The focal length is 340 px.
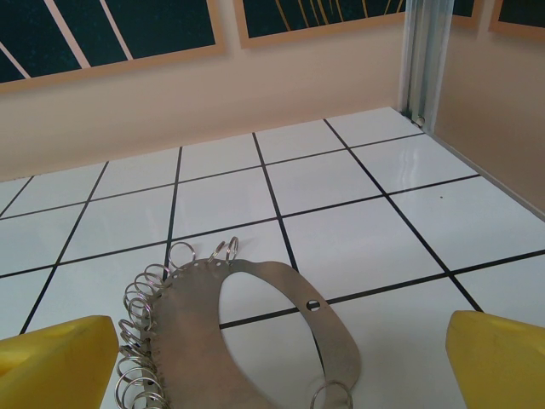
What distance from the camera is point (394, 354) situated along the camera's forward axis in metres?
0.188

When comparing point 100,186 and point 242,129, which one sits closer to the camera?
point 100,186

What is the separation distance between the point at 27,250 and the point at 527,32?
51.3 centimetres

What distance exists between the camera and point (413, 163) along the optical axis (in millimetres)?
346

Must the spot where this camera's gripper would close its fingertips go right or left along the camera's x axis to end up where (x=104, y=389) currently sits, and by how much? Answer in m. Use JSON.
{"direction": "left", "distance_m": 0.046}

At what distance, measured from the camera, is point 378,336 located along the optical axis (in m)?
0.198

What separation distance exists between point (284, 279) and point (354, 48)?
35.5cm

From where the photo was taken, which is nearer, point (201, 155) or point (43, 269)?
point (43, 269)

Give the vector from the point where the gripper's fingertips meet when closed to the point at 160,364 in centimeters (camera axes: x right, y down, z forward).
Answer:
(-7.0, 6.0, 11.0)

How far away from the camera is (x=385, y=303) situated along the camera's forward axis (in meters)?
0.216

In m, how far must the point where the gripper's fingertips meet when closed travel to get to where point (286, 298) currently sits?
0.139

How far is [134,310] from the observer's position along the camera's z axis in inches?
9.43

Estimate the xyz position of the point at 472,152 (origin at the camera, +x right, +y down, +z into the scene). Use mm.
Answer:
(248, -68, 414)

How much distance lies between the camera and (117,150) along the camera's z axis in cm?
47.6

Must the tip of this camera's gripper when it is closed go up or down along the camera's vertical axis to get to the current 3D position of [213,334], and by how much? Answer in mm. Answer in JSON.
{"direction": "down", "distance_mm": 47}

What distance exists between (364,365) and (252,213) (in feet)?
0.549

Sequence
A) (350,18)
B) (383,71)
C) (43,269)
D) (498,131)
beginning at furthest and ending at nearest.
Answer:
(383,71) → (350,18) → (498,131) → (43,269)

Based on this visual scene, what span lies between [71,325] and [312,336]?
0.492 ft

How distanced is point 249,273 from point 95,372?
0.566 feet

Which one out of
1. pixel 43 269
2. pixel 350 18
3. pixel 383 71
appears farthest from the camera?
pixel 383 71

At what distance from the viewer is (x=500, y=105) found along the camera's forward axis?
357 millimetres

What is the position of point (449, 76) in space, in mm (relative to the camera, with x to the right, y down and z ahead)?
(230, -171, 434)

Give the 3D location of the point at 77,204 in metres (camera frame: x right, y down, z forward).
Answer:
(-0.216, -0.003, 0.370)

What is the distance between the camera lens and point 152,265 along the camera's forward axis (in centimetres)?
26.0

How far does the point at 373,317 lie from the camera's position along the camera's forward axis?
209 mm

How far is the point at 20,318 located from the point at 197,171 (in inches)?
8.49

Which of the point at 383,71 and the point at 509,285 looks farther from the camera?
the point at 383,71
